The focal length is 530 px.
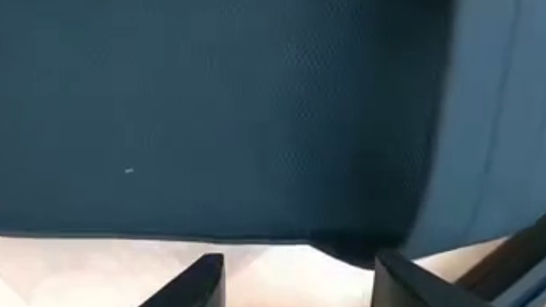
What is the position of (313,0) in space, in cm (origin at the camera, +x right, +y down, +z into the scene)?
(1.3, -4.9, 17.6)

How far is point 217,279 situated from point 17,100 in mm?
107

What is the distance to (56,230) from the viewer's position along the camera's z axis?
17.1 centimetres

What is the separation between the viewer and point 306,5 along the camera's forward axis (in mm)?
176

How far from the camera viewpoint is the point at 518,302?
235mm

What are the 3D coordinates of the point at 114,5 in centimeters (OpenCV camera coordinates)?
(-4.9, -4.5, 16.2)

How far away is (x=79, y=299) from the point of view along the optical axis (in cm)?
19.2

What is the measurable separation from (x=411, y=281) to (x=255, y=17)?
11.1 cm

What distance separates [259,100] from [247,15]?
28 millimetres

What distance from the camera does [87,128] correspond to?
167 millimetres

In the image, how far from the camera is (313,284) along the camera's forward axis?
0.21 metres

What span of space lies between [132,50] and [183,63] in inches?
0.64

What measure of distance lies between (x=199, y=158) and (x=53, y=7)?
0.06 meters

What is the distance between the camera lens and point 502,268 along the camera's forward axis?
0.784ft

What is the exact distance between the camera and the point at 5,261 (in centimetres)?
18.3

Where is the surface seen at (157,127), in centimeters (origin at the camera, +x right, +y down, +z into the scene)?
(-3.8, -0.8, 17.2)

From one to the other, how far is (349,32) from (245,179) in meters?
0.06

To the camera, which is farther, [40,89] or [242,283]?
[242,283]

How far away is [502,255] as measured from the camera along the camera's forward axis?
243 millimetres

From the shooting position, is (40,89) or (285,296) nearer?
(40,89)
